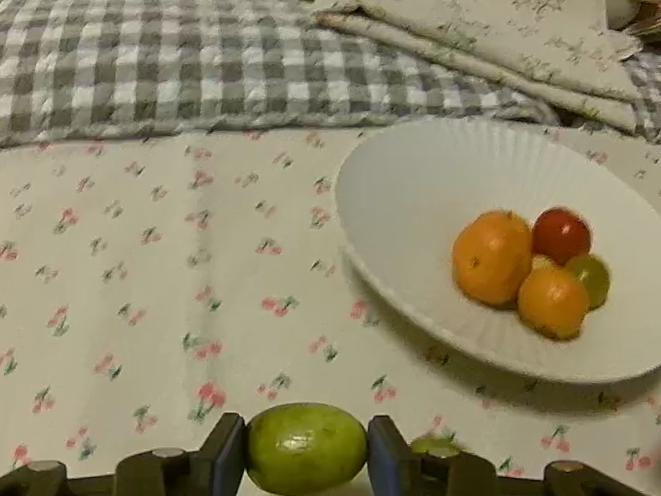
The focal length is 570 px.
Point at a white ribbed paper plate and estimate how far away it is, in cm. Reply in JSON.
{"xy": [410, 188], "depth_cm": 32.9}
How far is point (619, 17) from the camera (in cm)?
51.8
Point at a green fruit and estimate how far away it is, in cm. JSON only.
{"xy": [304, 450], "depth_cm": 13.7}
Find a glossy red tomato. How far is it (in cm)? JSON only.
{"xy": [562, 237], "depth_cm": 29.4}
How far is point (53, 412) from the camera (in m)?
0.227
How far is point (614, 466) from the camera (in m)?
0.227
